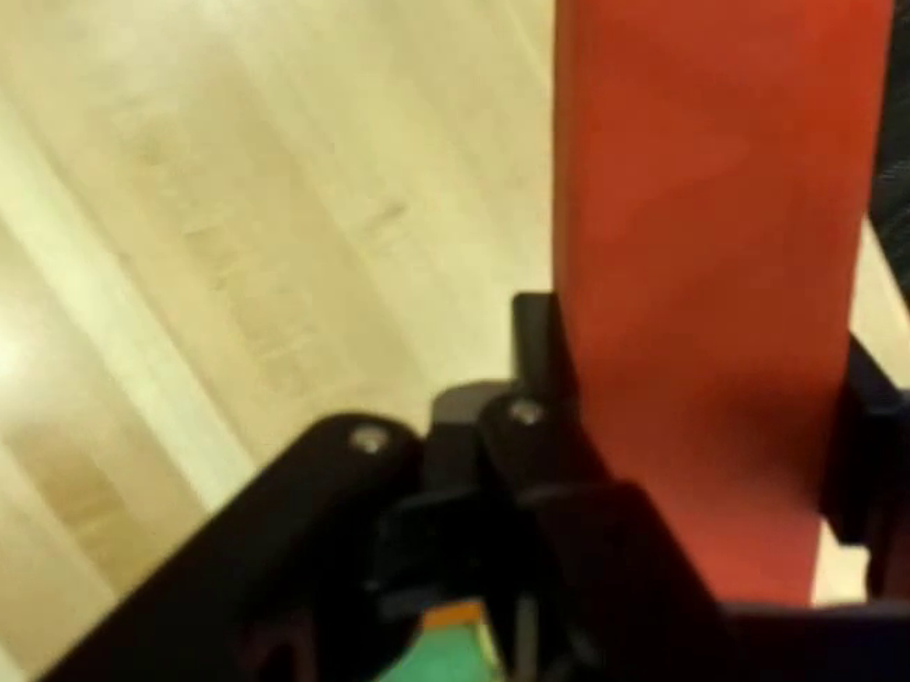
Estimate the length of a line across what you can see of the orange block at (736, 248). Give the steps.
True span: about 3.9 cm
Endpoints: (554, 235), (854, 258)
Span in the image = sqrt((854 - 554)^2 + (258 - 235)^2) = 301 px
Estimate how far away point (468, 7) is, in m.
0.373
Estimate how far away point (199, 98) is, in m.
0.373
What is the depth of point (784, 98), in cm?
12.4
